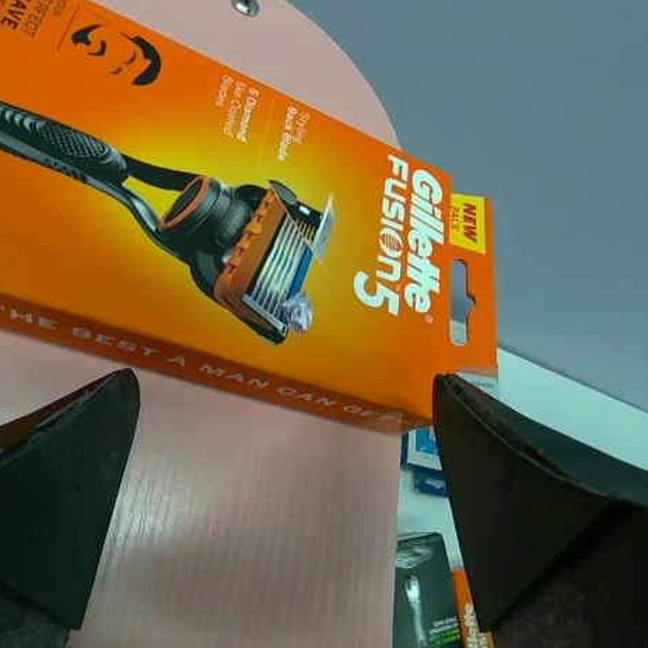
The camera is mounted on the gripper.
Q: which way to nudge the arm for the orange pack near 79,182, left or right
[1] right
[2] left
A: [2] left
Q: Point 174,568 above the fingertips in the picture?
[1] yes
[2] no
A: [2] no
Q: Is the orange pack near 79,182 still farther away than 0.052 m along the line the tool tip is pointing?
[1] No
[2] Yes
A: [1] No
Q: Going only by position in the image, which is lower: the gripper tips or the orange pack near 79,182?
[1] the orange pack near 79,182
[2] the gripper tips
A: [2] the gripper tips
